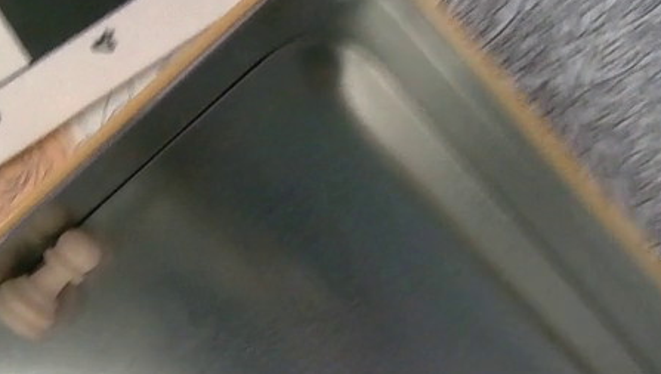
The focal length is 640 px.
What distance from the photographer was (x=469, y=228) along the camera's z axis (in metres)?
0.173

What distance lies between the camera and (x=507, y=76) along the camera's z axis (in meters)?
0.177

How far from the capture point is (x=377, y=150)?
17.1cm

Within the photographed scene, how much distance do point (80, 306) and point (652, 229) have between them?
15.3 centimetres

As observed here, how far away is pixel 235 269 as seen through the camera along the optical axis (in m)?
0.164

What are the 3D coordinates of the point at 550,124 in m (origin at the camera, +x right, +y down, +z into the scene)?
(0.057, -0.016, 0.177)

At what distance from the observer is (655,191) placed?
180 mm

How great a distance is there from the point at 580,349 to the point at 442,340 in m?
0.037

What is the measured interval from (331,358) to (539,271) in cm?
5.9

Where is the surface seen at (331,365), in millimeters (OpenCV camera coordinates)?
(0, 47, 166)

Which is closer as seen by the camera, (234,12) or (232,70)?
(234,12)

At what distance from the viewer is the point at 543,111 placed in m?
0.177

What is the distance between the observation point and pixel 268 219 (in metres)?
0.166

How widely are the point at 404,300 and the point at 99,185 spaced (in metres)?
0.085

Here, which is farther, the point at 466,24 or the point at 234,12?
the point at 466,24

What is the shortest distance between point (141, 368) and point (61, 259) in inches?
1.40

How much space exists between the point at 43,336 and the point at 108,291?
0.069 feet

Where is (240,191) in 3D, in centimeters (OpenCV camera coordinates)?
(-2.4, 0.1, 16.6)

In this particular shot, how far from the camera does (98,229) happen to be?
160 millimetres

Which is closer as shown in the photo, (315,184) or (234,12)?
(234,12)

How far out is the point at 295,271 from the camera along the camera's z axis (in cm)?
16.6
